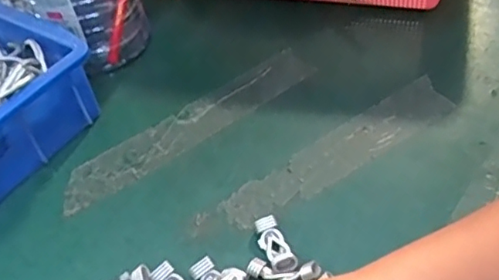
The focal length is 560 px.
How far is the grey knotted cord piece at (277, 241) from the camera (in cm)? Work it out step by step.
Edge pixels: (259, 218), (289, 272)
True size ~ 4.0 cm
Apparent size = sqrt((289 - 259)**2 + (272 - 218)**2) = 62 px
Distance from the camera = focal length * true size / apparent size = 560 * 4.0 / 62 = 36.1 cm
